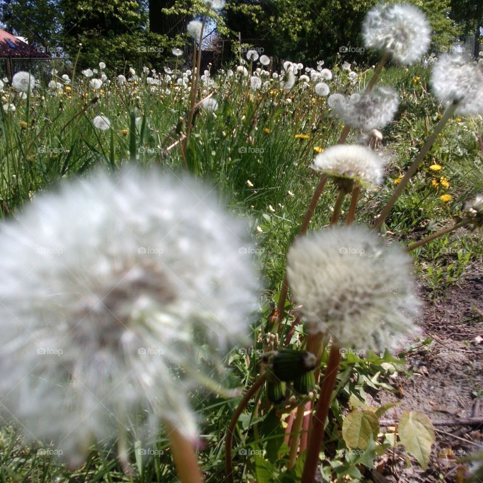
Question: Width of the unopened dandelion bud at pixel 293,364 please. Measure in mm.
Answer: Probably around 10 mm.

Question: Which of the unopened dandelion bud at pixel 293,364 and the dandelion stem at pixel 414,166 is at the greater distance from the camera?
Answer: The dandelion stem.

Question: Tell me how wide the dandelion stem at pixel 414,166 is. Measure in mm.
Answer: I'd say 3 mm.

Question: Next: overall length of the green leaf at pixel 416,435. Measure in mm.
Answer: About 31 mm.

